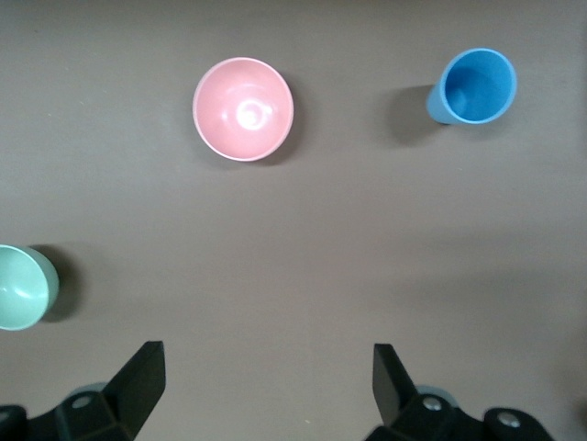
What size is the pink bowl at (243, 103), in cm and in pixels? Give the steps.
Real size ≈ 13.7 cm
Edge pixels: (243, 58), (243, 160)
Size in the image = 160 - 58 = 102 px
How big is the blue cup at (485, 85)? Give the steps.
Real size ≈ 8.7 cm
Edge pixels: (435, 85), (515, 85)
Size in the image = 515 - 435 = 80 px
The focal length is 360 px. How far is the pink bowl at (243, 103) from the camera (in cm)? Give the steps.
Distance = focal length * real size / size in the image = 360 * 13.7 / 102 = 48.4 cm
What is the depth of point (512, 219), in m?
0.521
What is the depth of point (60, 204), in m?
0.573
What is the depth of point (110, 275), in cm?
58.2
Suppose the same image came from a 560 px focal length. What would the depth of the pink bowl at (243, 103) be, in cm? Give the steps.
Distance = focal length * real size / size in the image = 560 * 13.7 / 102 = 75.2 cm
